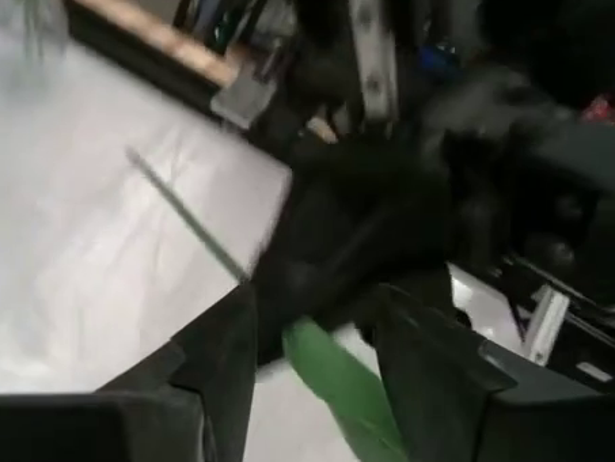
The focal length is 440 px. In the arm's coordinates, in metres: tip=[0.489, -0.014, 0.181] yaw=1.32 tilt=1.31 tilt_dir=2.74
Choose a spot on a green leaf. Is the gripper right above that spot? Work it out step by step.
Green leaf: pixel (341, 390)
Going straight down, the gripper lands at: (282, 343)
Offset right in the image ≈ 0.012 m
Offset up in the image ≈ -0.014 m
Image right, in the arm's axes = (cos(yaw), sin(yaw)) = (cos(1.32), sin(1.32)) = (0.248, 0.969)
Image up, in the arm's axes = (-sin(yaw), cos(yaw)) = (-0.969, 0.248)
Move = offset right · image right + offset up · image up = 0.012 · (0.248, 0.969) + (-0.014) · (-0.969, 0.248) = (0.017, 0.008) m
New position = tip + move = (0.489, -0.014) + (0.017, 0.008) = (0.506, -0.006) m
Length of the move = √(0.017² + 0.008²) = 0.019 m
Lined up (within 0.02 m)? 0.019 < 0.02, so yes
